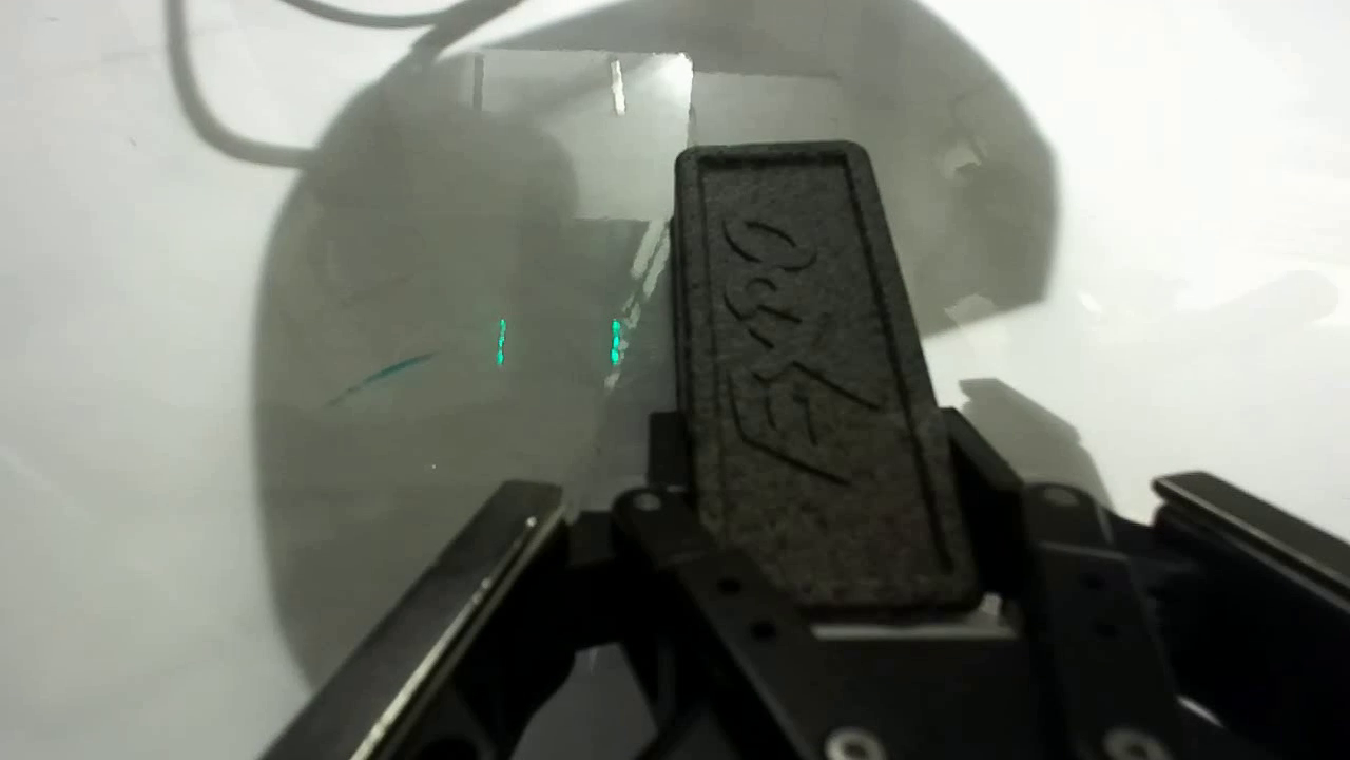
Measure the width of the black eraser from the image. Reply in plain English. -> My estimate is 49 mm.
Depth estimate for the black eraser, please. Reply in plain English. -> Maybe 152 mm.
